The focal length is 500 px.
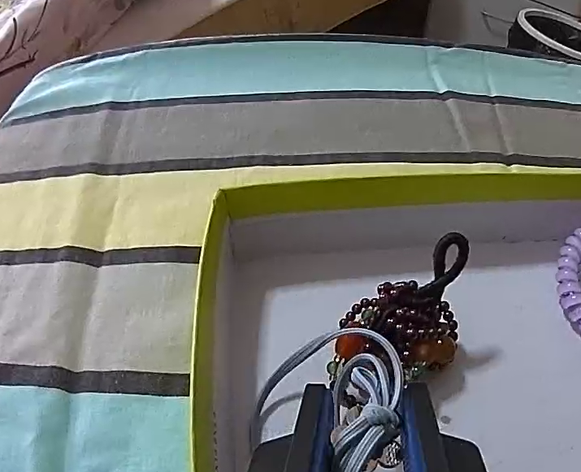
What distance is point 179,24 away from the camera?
2.097 ft

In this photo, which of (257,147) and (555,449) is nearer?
(555,449)

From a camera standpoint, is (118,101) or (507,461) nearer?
(507,461)

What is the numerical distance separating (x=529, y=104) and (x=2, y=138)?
0.29 metres

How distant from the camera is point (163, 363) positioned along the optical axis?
150 mm

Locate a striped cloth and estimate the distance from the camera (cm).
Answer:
(92, 205), 19.9 cm

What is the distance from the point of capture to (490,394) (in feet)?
0.45

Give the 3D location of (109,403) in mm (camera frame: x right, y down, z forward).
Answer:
(-57, 50, 140)

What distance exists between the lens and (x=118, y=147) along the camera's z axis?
0.739ft

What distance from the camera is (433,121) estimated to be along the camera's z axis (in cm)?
23.4

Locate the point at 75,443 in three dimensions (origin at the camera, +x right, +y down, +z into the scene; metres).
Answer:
(-0.066, 0.059, 0.130)

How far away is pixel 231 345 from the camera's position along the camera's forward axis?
0.491ft

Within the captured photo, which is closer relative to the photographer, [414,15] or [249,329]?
[249,329]

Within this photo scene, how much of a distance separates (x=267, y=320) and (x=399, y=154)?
102 millimetres

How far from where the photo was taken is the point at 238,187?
157 millimetres

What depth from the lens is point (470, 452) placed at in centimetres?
8.4

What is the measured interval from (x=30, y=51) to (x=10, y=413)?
44.2 centimetres

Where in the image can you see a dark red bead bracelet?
(405,327)

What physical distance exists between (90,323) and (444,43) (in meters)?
0.25
